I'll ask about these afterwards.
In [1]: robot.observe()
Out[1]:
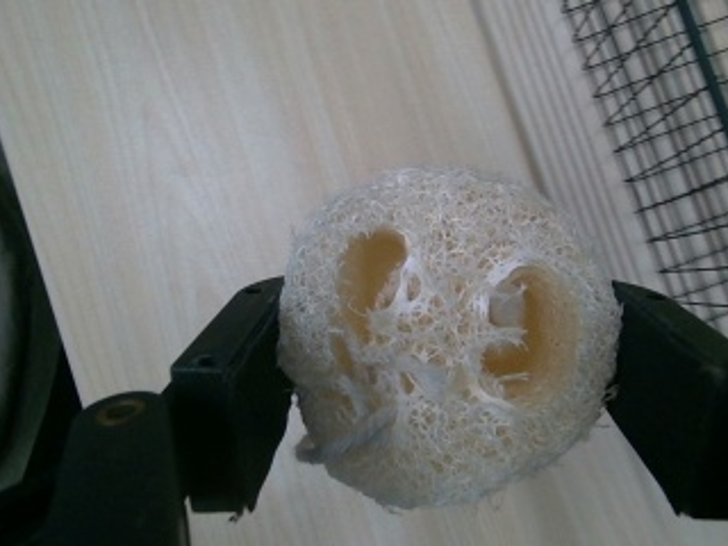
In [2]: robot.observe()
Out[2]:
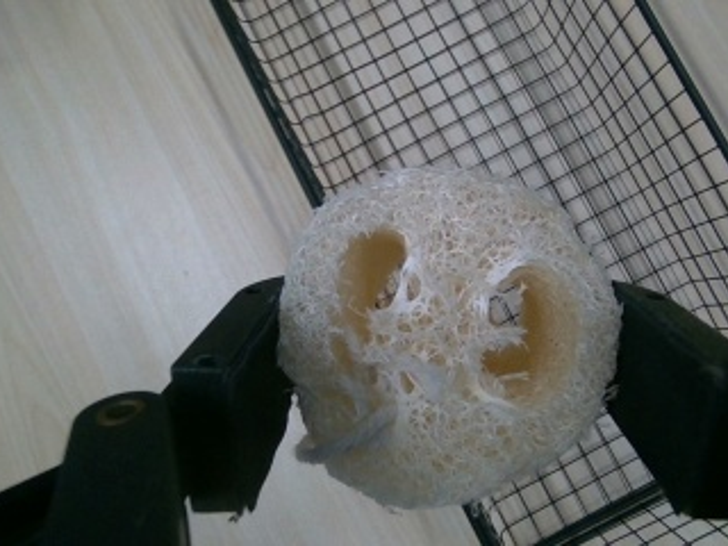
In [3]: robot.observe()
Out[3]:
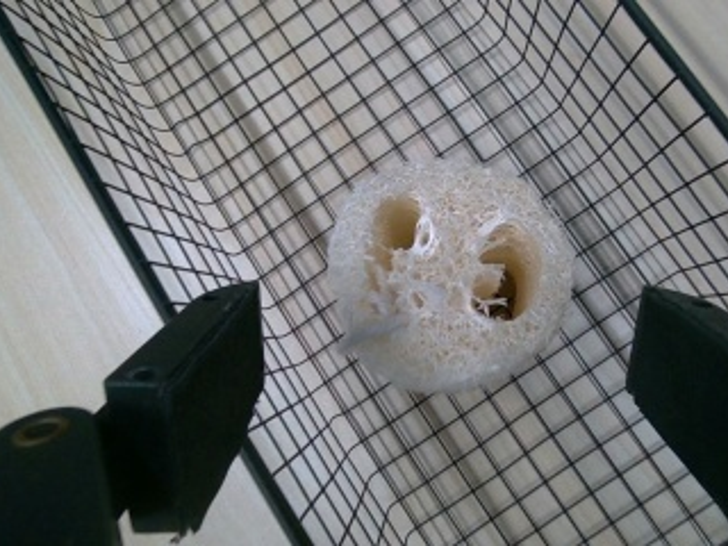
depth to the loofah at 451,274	0.118m
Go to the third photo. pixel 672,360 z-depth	0.082m
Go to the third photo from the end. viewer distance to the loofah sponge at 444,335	0.078m
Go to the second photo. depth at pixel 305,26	0.272m
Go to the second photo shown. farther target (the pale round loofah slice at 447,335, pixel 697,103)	Pixel 697,103
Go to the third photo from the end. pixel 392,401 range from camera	0.078m
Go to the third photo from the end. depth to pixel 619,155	0.204m
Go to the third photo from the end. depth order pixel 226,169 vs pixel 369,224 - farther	Pixel 226,169
